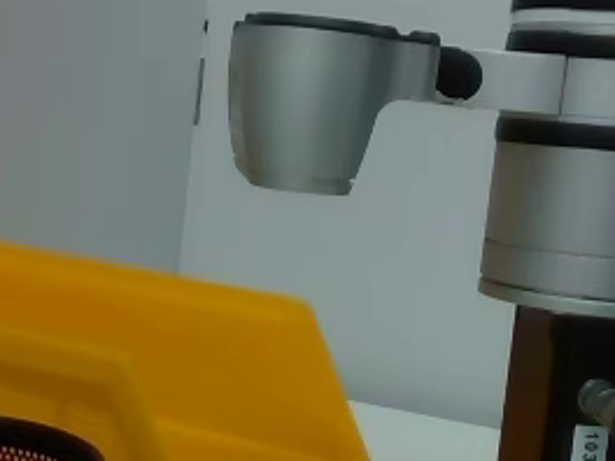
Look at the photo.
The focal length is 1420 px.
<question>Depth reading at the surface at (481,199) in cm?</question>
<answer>88.2 cm</answer>
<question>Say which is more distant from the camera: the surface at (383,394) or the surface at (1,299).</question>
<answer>the surface at (383,394)</answer>
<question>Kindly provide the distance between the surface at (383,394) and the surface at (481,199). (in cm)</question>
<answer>14.0 cm</answer>
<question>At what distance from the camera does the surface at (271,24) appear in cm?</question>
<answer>33.4 cm</answer>
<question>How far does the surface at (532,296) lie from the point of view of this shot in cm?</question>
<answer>34.6 cm</answer>
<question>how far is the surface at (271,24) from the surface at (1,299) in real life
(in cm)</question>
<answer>30.7 cm</answer>
